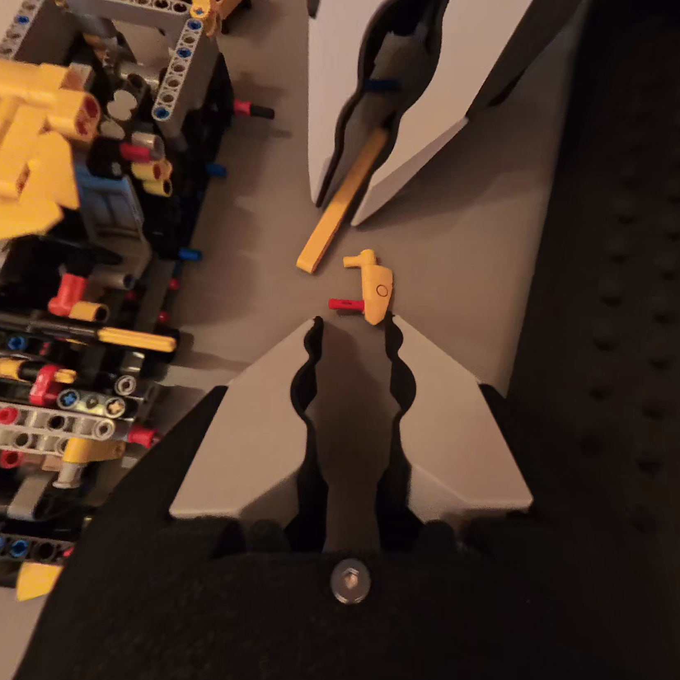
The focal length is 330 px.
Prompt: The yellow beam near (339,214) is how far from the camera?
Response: 16.5 cm

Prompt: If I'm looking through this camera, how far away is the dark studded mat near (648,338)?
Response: 13.4 cm

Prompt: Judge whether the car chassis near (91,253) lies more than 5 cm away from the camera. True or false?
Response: true

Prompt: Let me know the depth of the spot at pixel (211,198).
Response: 17.5 cm

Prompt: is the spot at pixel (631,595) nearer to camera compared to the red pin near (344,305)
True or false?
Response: true

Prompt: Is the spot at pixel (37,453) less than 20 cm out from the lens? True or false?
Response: true

